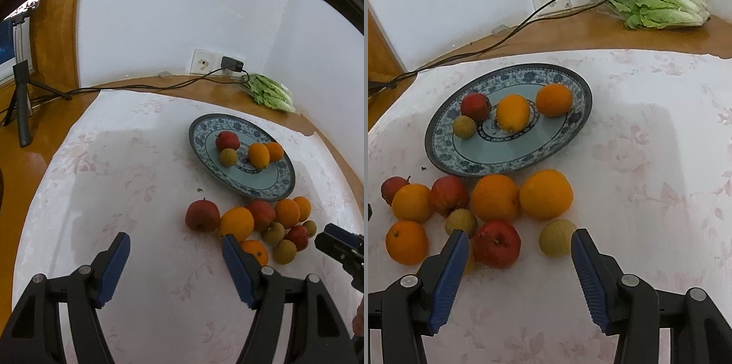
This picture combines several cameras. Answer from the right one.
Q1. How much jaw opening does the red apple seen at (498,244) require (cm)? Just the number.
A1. 3.0

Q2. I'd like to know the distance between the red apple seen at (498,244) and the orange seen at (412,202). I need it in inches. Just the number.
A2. 3.4

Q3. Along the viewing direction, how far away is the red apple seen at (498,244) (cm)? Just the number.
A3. 13.9

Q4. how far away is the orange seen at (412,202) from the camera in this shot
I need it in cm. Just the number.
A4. 17.8

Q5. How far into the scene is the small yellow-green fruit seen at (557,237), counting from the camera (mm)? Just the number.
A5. 141

